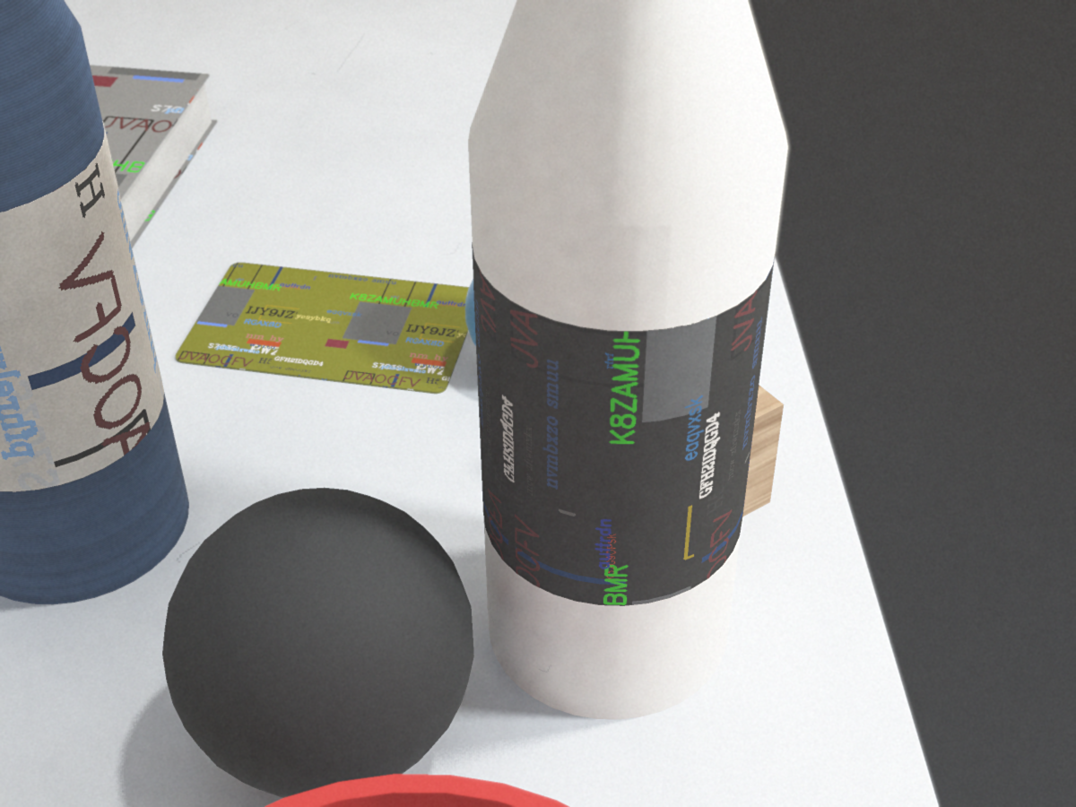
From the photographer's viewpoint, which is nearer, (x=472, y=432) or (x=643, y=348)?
(x=643, y=348)

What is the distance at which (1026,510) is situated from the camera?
4.729ft

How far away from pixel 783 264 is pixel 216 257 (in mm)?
1359

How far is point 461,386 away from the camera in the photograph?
43.0cm

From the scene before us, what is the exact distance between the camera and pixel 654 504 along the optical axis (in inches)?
11.46

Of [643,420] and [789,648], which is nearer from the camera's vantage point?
[643,420]

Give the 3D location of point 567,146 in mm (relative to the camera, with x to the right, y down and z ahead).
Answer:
(5, -44, 244)

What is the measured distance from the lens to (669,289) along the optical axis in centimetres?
25.6

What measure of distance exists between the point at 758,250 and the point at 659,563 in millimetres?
75

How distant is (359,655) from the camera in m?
0.281

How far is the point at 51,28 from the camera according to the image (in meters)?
0.290

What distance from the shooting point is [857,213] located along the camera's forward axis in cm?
185.8

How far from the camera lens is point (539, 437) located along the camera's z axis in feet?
0.936

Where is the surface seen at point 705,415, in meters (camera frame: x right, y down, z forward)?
(0.033, 0.002, 0.281)

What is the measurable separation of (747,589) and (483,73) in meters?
0.291

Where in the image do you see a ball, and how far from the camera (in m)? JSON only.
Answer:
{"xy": [317, 641], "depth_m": 0.279}

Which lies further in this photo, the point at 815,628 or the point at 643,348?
the point at 815,628

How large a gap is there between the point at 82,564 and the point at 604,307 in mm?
170
